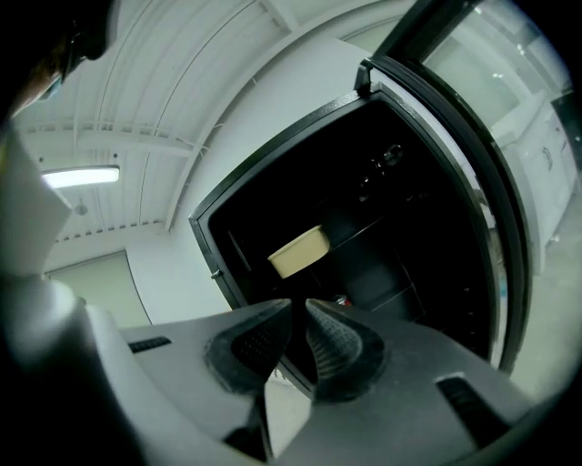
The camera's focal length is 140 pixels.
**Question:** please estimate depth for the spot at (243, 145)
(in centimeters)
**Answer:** about 122.0 centimeters

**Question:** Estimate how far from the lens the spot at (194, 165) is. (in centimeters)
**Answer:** about 168.2 centimeters

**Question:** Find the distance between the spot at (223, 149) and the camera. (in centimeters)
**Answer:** about 136.1 centimeters

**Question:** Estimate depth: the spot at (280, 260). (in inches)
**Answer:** about 8.4 inches

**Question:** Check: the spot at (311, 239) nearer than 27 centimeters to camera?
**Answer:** yes

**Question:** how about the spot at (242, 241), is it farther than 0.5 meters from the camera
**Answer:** no

